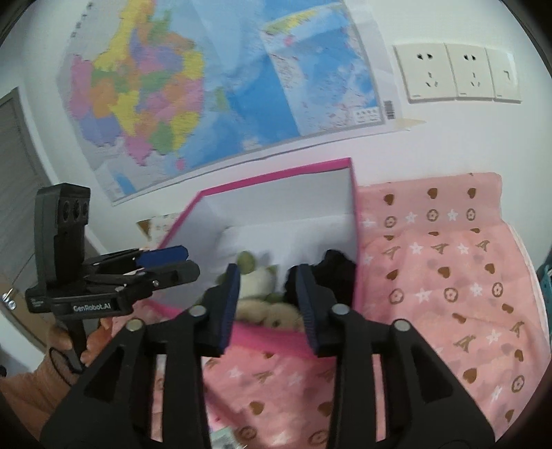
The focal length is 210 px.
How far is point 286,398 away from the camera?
16.6 cm

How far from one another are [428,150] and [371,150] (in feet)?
0.32

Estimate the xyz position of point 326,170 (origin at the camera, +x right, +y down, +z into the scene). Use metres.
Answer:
(0.087, -0.068, 0.301)

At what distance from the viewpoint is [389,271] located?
242 millimetres

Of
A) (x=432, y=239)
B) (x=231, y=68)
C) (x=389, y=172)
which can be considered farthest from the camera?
(x=389, y=172)

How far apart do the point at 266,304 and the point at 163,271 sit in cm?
11.3

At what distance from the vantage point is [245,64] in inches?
10.25

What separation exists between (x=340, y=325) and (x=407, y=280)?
0.21 metres

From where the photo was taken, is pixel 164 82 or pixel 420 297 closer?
pixel 420 297

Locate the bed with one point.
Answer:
(448, 276)

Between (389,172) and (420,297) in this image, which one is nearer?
(420,297)

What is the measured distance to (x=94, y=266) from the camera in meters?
0.16

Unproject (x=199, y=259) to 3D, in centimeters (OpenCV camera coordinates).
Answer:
(-13.0, 8.1, 38.8)

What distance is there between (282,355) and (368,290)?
13.5cm

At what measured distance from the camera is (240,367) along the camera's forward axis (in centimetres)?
21.6

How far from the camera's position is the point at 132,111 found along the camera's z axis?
37.9 centimetres

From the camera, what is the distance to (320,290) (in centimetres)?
9.2

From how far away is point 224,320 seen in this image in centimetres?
7.5
